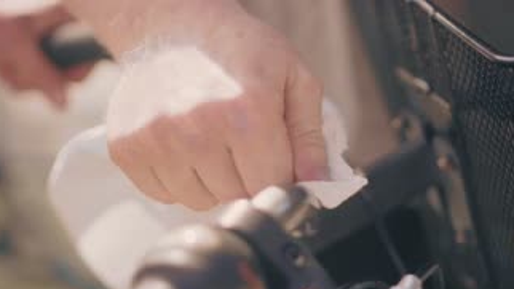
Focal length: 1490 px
What depth would a depth sensor at the camera report for the handlebar grip located at 72,50 (m)? Leave out the unit. 1.080
i need the depth for the spot at pixel 74,200
Use m. Leave out the unit. 0.946
Any idea how far the handlebar grip located at 72,50 is from the spot at pixel 423,118 (m)? Leave out the unit. 0.294
Distance from the spot at pixel 154,24 to the spot at pixel 74,200 (m)? Leave out the unit. 0.165
How far from the camera would you say the spot at pixel 155,91 is (m)? Leave out the unit. 0.782
Tell me if the spot at pixel 154,24 is nearer to the camera than 1 m. (yes/no) yes
